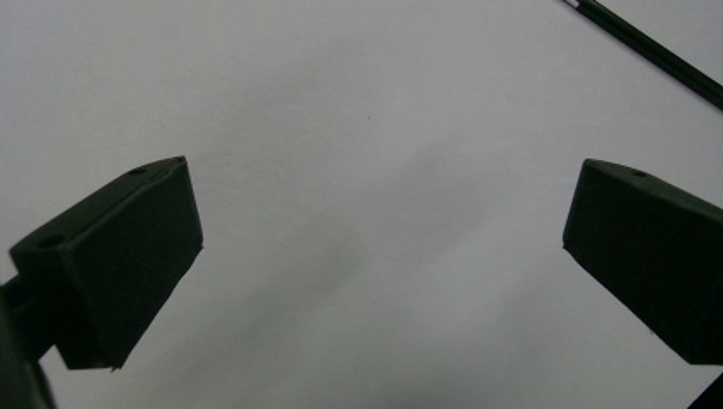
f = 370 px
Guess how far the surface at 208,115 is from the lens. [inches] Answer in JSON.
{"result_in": 6.8}

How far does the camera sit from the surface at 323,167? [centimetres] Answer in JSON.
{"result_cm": 16.7}

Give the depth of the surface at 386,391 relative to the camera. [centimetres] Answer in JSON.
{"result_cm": 13.9}

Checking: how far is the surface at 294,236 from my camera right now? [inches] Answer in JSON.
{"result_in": 6.2}

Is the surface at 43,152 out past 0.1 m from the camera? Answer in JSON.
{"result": true}

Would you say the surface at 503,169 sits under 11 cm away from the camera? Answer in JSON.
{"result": false}

